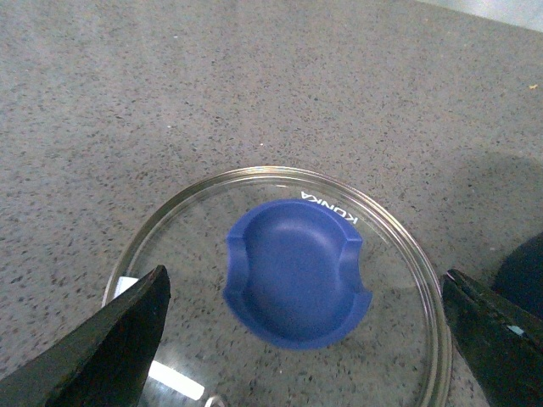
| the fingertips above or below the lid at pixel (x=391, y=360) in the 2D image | above |
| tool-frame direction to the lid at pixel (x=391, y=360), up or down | down |
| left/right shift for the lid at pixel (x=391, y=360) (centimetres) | right by 4.8 |
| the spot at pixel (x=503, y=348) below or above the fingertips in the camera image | below |
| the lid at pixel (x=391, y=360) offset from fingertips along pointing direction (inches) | 1.0 |
